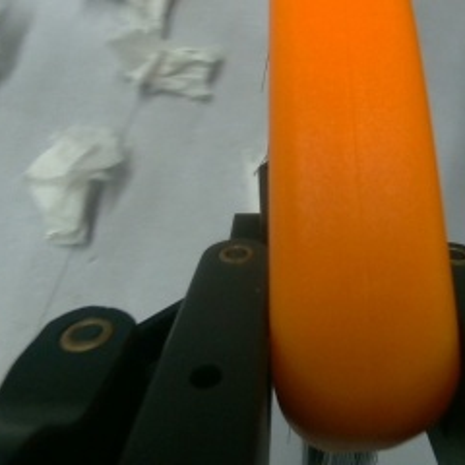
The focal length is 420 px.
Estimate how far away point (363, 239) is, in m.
0.065
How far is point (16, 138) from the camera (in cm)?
16.3
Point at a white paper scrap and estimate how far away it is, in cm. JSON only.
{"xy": [86, 152], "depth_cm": 15.2}
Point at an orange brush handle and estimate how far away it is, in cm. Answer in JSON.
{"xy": [363, 305], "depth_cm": 6.3}
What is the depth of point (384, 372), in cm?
6.0
